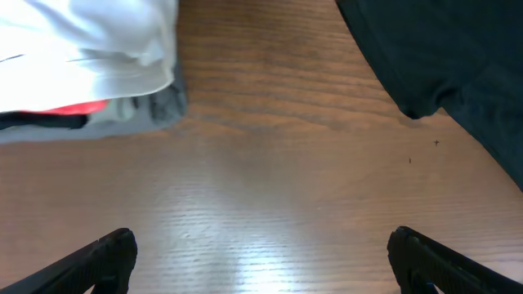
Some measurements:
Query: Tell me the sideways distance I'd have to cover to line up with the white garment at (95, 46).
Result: 89 mm left
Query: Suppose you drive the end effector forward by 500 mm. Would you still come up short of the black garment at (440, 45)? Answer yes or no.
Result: no
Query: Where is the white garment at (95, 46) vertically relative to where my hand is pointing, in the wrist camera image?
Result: 59 mm up
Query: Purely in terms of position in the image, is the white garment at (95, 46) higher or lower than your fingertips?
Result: higher
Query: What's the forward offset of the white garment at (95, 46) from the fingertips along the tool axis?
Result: 79 mm
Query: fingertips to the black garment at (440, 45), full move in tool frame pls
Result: 196 mm right, 46 mm up and 241 mm forward
